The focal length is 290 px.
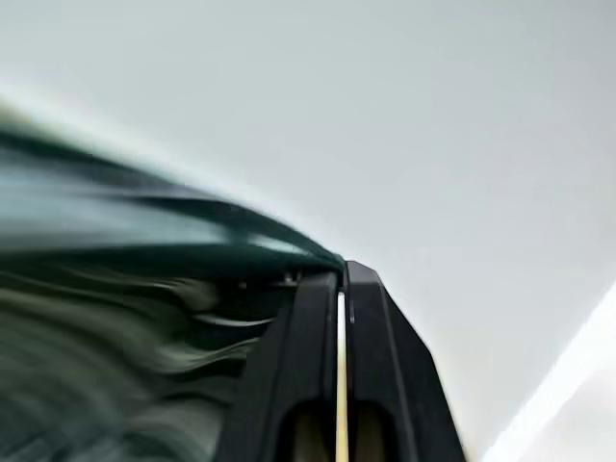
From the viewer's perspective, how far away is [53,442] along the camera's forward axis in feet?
0.512

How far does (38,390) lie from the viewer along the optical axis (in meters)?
0.154

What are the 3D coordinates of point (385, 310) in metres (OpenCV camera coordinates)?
(0.018, 0.015, 0.070)

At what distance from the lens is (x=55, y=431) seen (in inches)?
6.15

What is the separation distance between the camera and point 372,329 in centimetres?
6.6

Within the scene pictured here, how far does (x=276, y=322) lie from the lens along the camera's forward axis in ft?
0.225

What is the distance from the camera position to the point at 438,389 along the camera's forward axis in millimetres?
60

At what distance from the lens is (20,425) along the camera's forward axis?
15.0cm

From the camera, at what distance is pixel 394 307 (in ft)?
0.234

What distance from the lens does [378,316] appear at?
0.226 ft
